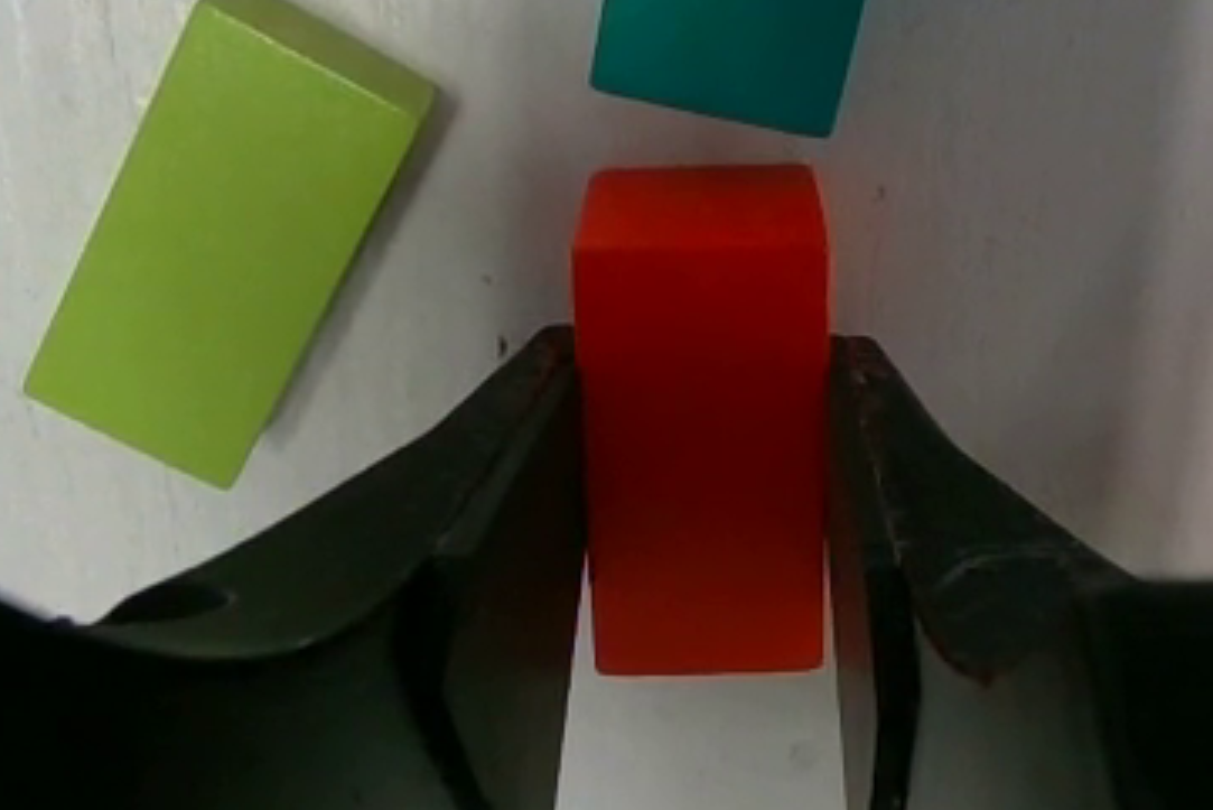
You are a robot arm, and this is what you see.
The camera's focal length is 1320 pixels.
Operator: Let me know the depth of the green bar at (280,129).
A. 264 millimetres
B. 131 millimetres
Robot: B.
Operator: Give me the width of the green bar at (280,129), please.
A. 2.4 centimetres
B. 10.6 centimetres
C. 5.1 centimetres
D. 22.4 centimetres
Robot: A.
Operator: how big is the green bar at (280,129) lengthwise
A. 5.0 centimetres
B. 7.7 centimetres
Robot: A.
